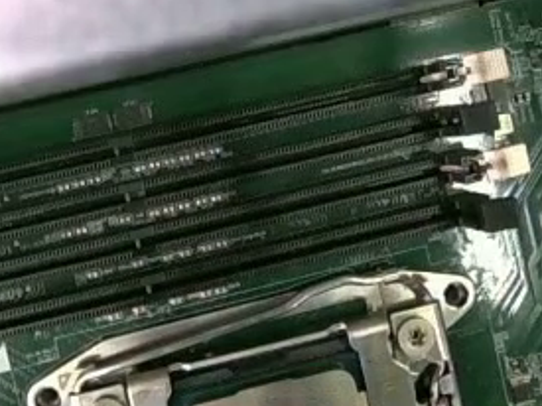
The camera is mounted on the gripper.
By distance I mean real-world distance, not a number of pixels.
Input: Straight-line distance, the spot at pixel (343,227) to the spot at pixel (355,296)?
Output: 16mm.
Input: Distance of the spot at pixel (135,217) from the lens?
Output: 172mm.
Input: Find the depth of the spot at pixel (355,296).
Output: 179mm.
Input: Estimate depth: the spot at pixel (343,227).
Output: 177mm.
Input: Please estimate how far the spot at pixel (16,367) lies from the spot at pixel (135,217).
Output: 42mm.
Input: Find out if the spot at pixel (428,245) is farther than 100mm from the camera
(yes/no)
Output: Yes.
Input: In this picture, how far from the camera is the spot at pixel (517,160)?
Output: 163mm.
